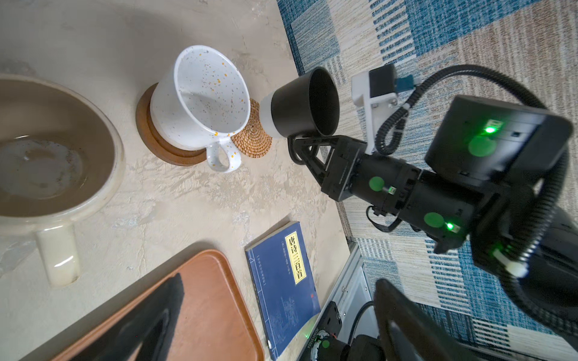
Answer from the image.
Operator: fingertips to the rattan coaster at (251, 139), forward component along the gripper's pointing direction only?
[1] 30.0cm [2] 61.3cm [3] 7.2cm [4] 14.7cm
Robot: [1]
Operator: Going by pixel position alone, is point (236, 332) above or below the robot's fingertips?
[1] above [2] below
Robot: [2]
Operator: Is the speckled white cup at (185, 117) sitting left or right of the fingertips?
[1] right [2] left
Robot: [2]
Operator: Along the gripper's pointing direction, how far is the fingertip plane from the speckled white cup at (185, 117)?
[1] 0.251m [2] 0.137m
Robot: [2]
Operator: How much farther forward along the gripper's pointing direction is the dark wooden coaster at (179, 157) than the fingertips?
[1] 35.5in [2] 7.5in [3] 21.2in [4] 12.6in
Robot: [2]
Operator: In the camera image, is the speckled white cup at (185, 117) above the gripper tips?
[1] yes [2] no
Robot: [1]
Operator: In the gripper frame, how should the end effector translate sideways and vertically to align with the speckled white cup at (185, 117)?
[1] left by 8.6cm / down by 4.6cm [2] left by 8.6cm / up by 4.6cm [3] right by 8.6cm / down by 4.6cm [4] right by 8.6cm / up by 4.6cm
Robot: [2]
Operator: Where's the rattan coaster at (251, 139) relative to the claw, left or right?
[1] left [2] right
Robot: [1]
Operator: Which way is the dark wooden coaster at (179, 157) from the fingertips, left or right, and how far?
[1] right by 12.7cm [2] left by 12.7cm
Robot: [2]
